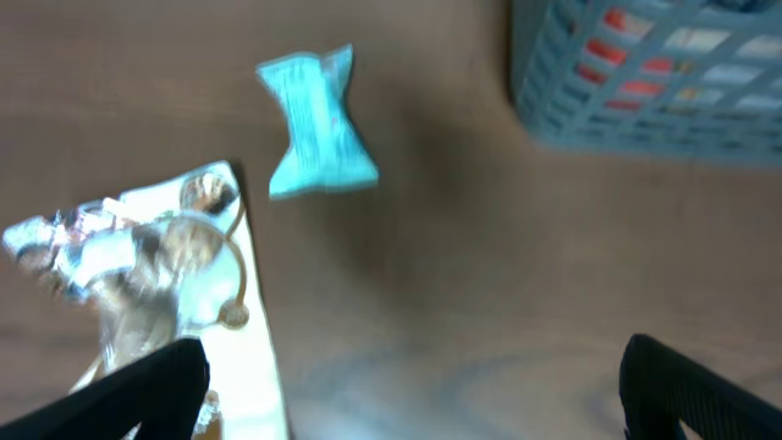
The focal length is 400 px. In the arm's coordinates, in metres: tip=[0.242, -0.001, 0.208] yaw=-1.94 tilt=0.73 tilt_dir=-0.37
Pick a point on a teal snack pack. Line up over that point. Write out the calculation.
Teal snack pack: pixel (326, 164)
Going straight down, the gripper lands at: (390, 342)
Error right in the image ~ -0.052 m
Error up in the image ~ 0.134 m
Image right, in the arm's axes = (cos(yaw), sin(yaw)) = (cos(-1.94), sin(-1.94)) = (-0.361, -0.933)
Image up, in the arm's axes = (-sin(yaw), cos(yaw)) = (0.933, -0.361)
Move = error right * image right + error up * image up = -0.052 * (-0.361, -0.933) + 0.134 * (0.933, -0.361) = (0.144, 0.000) m
Target = tip + move = (0.242, -0.001) + (0.144, 0.000) = (0.386, -0.001) m
Length of the move = sqrt(0.144**2 + 0.000**2) = 0.144 m
Already lined up (within 0.02 m)? 0.144 >= 0.02, so no
